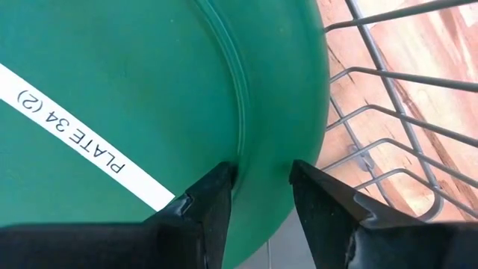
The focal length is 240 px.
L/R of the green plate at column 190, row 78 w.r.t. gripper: Left
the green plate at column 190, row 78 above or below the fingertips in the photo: Above
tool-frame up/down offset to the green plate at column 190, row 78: Up: 4 cm
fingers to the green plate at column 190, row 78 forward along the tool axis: 2 cm
